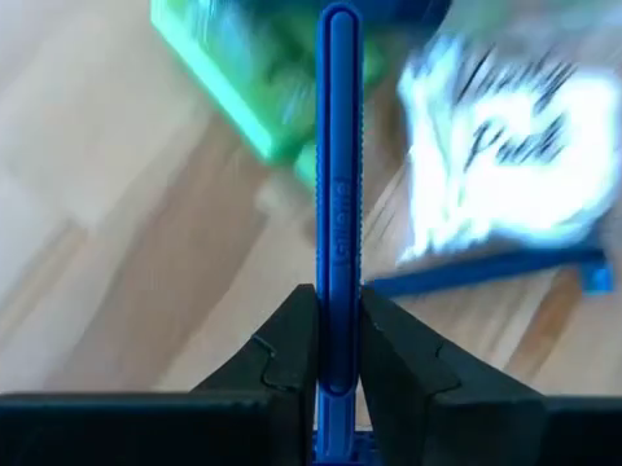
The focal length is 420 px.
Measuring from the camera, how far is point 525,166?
17.4 centimetres

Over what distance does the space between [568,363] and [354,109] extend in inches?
7.34

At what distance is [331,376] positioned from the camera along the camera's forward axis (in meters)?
0.09

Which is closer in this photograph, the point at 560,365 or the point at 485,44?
the point at 485,44

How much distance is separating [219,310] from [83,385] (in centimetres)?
6.0

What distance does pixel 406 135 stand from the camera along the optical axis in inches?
7.89

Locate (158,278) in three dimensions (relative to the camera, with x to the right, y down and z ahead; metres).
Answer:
(-0.063, 0.019, 0.171)

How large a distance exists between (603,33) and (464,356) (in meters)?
0.25

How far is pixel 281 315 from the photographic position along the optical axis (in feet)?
0.28

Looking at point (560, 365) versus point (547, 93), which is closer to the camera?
point (547, 93)

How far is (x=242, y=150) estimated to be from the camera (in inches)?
7.29

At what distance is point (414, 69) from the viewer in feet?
0.58

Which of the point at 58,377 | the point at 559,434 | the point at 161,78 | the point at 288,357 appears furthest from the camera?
the point at 161,78

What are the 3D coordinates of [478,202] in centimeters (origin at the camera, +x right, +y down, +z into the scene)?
(6.9, -1.2, 17.5)

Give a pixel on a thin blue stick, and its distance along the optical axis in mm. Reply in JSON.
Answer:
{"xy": [338, 130], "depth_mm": 87}

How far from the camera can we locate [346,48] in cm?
8.6

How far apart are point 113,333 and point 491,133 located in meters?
0.17

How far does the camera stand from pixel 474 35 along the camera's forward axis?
0.581 feet
